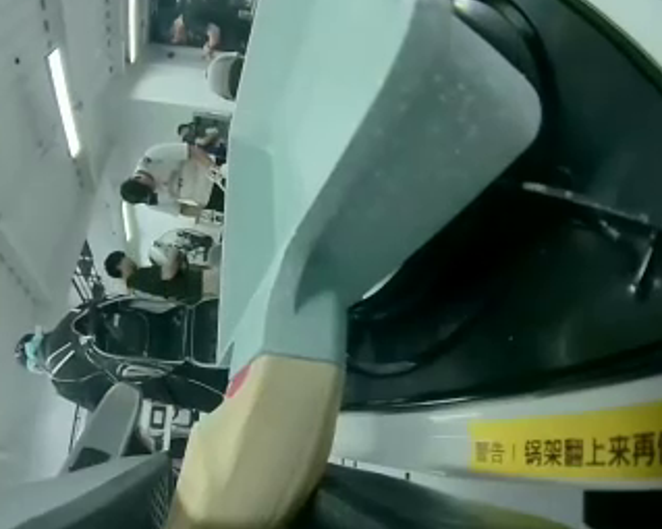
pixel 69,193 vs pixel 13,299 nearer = Pixel 13,299
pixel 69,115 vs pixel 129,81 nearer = Pixel 69,115
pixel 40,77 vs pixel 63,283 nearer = Pixel 40,77
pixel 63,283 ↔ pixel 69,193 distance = 148 centimeters
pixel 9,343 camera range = 223 centimeters
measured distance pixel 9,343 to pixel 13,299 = 53 centimeters
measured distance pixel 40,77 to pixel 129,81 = 250 centimeters
